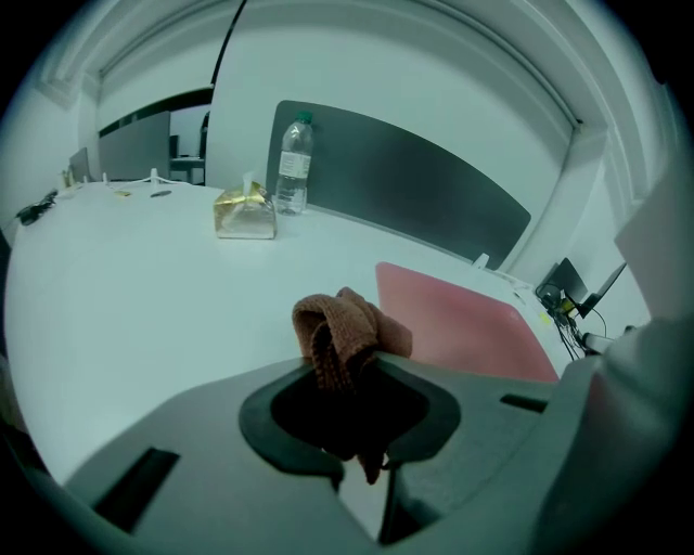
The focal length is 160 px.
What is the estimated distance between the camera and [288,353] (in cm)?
12.7

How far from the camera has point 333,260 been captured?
25.5 cm

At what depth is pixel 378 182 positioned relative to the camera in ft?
1.176

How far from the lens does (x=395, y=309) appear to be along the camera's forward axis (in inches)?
8.15

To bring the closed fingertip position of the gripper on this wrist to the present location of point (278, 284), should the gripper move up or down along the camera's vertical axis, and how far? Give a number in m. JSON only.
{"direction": "up", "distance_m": 0.044}

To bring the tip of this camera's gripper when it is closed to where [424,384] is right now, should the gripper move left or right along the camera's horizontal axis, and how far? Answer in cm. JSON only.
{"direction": "right", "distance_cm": 2.5}

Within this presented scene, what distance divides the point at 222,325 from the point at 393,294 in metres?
0.209

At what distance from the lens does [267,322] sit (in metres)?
0.143

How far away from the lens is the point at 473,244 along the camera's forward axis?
1.411 feet

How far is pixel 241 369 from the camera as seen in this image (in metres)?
0.104

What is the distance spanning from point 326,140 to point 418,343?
42.4 cm

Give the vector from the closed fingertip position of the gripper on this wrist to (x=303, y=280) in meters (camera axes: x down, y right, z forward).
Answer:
(-0.049, -0.063, 0.092)

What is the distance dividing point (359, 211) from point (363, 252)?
157 millimetres

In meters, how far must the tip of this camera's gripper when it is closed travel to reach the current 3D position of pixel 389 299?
0.123

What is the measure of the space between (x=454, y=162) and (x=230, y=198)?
471 millimetres

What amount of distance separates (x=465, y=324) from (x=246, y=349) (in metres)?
0.292

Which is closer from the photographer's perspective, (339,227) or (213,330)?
(213,330)

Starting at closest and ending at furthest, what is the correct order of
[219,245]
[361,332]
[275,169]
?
[361,332], [219,245], [275,169]

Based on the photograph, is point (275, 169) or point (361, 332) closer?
point (361, 332)

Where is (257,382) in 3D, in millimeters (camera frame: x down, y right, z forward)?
(48, -40, 61)

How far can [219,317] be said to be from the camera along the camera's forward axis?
0.422ft

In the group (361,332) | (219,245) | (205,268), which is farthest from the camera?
(219,245)

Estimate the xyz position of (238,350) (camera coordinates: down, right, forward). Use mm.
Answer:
(61, -89, 114)

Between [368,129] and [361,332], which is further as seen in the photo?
[368,129]

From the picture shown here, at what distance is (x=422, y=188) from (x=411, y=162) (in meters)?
0.069

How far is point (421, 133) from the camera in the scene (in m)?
0.434

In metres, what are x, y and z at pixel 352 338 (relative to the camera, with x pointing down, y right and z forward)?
(0.032, 0.003, 0.080)
